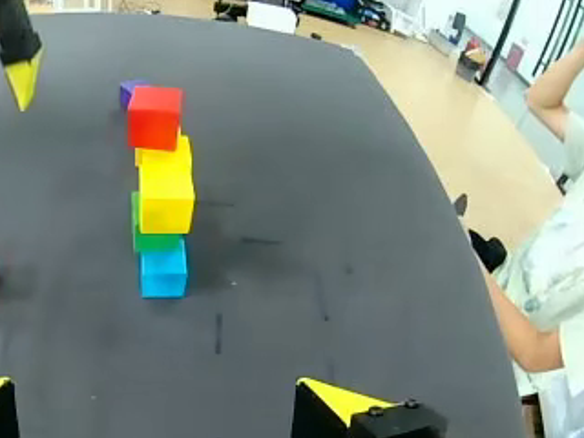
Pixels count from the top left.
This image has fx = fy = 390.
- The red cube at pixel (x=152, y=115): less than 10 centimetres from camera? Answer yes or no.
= no
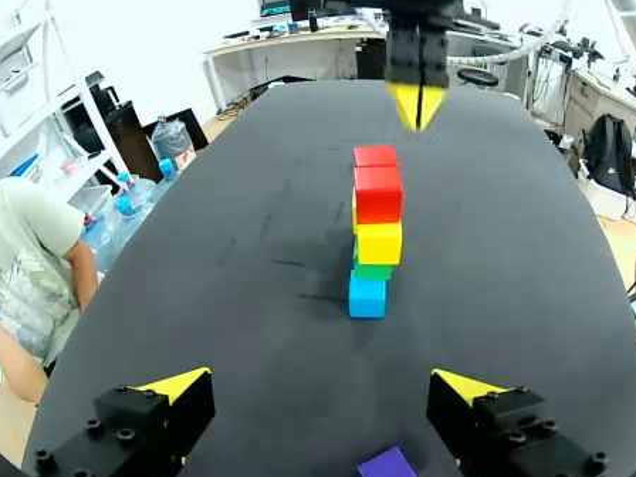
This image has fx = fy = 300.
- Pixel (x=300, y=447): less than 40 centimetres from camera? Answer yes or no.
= yes
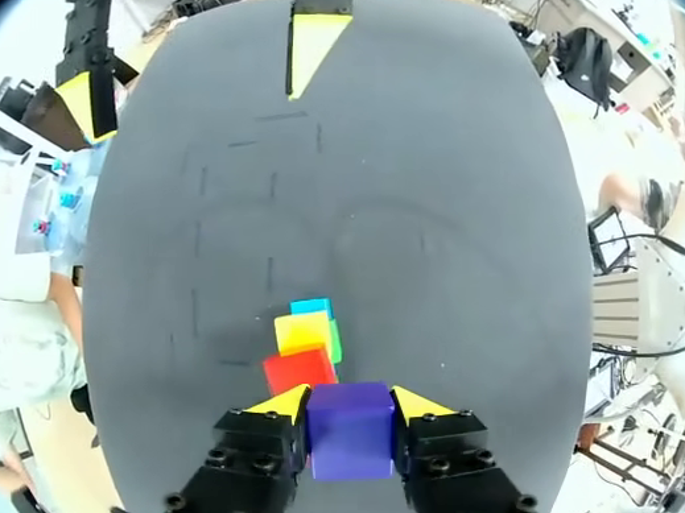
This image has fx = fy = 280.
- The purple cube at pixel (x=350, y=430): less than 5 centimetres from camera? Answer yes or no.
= no
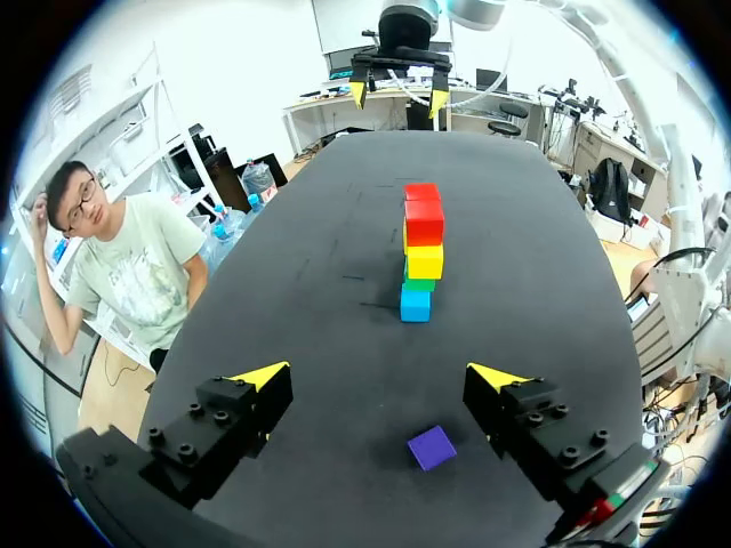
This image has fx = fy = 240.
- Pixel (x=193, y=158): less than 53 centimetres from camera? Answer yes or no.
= no
